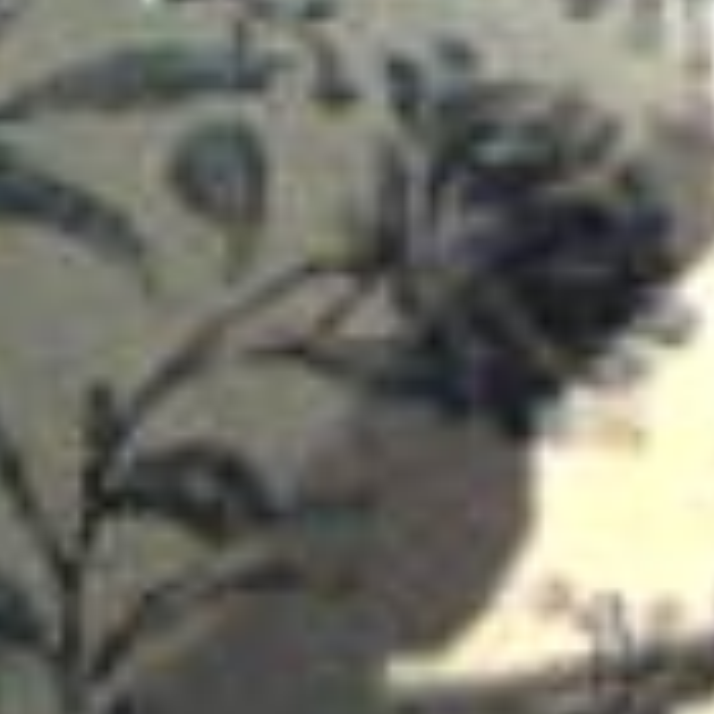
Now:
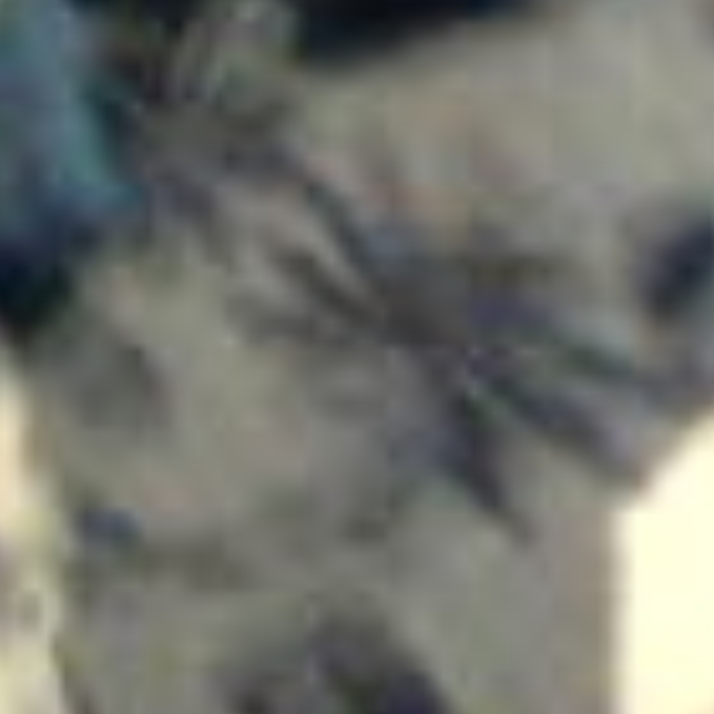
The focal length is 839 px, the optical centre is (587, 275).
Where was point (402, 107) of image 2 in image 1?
out of view
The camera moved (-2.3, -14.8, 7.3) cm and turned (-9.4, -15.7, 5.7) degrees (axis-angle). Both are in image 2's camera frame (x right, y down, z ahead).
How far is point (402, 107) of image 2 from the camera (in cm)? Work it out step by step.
Same point in image 1: out of view, so can't triangulate
Depth ~ 11.7 cm
